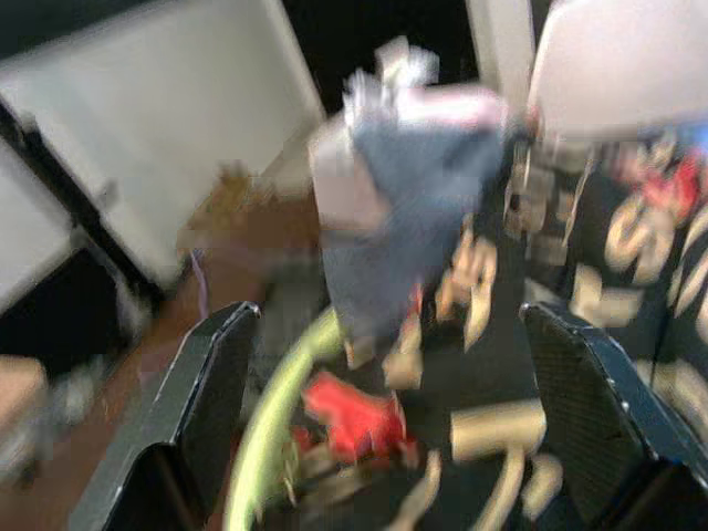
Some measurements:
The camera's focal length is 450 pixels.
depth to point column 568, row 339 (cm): 8.9
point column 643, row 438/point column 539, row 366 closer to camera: point column 643, row 438
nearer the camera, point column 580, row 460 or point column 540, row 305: point column 580, row 460
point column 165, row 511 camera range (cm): 7.1
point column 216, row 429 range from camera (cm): 8.2
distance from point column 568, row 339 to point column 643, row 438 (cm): 2.4
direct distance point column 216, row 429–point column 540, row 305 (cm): 7.4
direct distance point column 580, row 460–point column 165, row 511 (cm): 7.3
